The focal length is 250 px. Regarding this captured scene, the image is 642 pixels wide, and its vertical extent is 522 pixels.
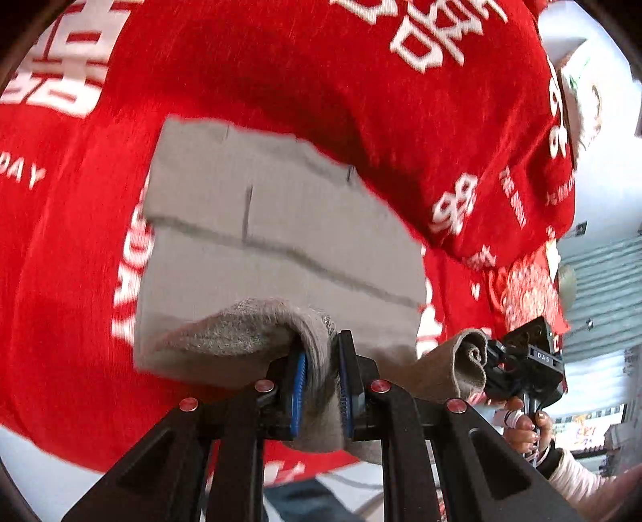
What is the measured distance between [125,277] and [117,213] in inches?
3.08

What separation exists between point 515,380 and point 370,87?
462mm

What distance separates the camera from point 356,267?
1.265 ft

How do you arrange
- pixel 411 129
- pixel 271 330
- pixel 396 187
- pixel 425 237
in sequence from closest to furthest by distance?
pixel 271 330, pixel 411 129, pixel 396 187, pixel 425 237

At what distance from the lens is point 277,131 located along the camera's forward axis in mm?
346

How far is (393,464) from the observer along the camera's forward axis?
4.6 cm

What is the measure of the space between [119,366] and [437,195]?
596 mm

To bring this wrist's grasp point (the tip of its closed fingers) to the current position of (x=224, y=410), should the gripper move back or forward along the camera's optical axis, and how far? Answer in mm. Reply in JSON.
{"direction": "back", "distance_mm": 63}

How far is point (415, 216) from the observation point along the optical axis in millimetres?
527

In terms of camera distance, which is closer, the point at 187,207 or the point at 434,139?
the point at 187,207

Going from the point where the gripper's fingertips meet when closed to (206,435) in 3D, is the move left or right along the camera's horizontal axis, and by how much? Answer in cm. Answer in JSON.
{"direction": "left", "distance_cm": 3.6}

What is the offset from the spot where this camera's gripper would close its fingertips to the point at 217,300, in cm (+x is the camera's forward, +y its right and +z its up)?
(11.6, -11.2, 0.5)

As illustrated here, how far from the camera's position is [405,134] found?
1.177ft

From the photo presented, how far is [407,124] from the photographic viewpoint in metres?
0.345

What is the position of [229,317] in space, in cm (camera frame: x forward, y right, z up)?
(11.7, -4.7, -2.3)

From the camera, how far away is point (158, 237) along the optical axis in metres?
0.225

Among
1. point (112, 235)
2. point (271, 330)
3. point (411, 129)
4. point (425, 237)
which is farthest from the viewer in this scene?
point (425, 237)

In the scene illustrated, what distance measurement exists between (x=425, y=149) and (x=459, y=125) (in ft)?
0.281

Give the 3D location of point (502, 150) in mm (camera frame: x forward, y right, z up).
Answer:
(366, 375, 254)

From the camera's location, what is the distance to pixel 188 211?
250mm

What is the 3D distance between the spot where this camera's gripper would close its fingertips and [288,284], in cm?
18.3

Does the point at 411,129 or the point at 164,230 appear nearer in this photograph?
the point at 164,230

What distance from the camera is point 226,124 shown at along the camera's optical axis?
304 mm

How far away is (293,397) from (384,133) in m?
0.408

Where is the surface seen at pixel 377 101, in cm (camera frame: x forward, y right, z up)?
(30.8, 8.6, 26.3)

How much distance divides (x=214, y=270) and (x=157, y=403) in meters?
0.161

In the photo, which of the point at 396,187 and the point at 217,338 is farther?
the point at 396,187
